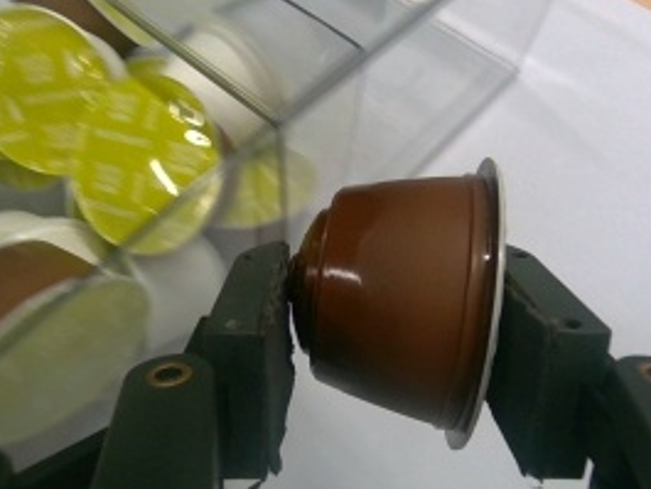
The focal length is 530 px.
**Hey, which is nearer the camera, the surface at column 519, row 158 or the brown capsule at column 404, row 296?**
the brown capsule at column 404, row 296

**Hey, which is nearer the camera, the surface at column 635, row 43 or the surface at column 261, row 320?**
the surface at column 261, row 320

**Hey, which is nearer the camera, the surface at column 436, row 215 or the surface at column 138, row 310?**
the surface at column 436, row 215

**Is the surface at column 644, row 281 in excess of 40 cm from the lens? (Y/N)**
N

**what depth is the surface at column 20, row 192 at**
20.9 cm

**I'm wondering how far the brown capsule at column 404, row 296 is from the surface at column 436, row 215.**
1.5 cm

